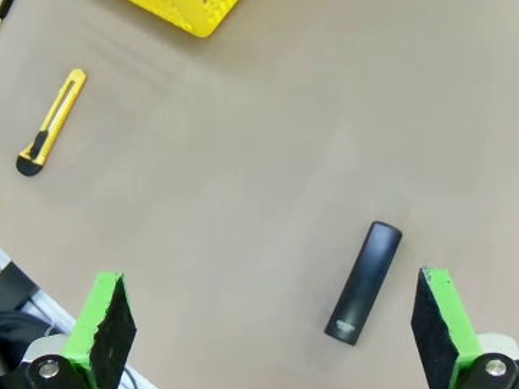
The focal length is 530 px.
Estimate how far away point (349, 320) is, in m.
0.437
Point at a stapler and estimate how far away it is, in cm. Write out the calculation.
Position in the image: (365, 281)
Opposite edges: (338, 341), (389, 224)
Span in pixels = √((389 - 338)² + (341 - 224)²) = 128 px
True span ≈ 11.4 cm
Depth = focal length × true span / span in pixels = 530 × 11.4 / 128 = 47.2 cm
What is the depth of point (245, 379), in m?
0.465
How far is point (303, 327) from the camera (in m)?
0.477
